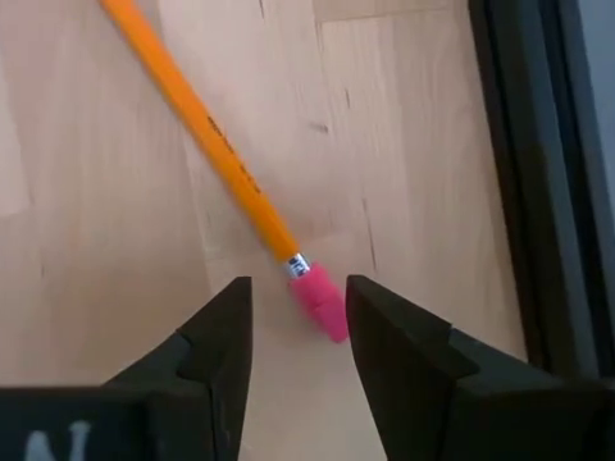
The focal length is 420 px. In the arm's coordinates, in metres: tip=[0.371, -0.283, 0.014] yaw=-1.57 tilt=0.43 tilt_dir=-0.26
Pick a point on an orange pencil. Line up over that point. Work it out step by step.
Orange pencil: pixel (317, 292)
Spot straight below the gripper: (289, 293)
Offset right in the picture ≈ 0.009 m
Offset up in the picture ≈ 0.000 m
Picture right, in the arm's axes = (cos(yaw), sin(yaw)) = (cos(-1.57), sin(-1.57)) = (0.001, -1.000)
Picture up, in the arm's axes = (-sin(yaw), cos(yaw)) = (1.000, 0.001)
Move = offset right × picture right + offset up × picture up = 0.009 × (0.001, -1.000) + 0.000 × (1.000, 0.001) = (0.000, -0.009) m
Target = tip + move = (0.371, -0.283) + (0.000, -0.009) = (0.371, -0.292) m
Distance to move = √(0.000² + (-0.009)²) = 0.009 m
Lined up to begin with (within 0.02 m)? 0.009 < 0.02, so yes
